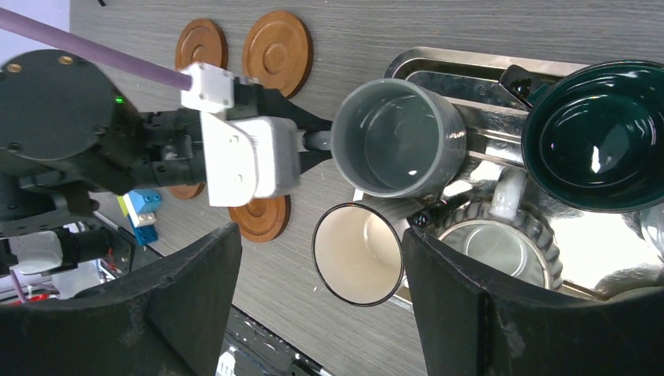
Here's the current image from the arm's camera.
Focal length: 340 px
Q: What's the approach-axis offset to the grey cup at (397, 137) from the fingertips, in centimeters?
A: Still 15.3 centimeters.
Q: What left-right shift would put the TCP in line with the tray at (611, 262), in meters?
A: About 0.230 meters to the right, I think.
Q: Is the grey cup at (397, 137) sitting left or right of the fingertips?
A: The grey cup at (397, 137)? right.
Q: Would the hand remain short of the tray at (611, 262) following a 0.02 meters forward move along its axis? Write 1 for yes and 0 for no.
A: 1
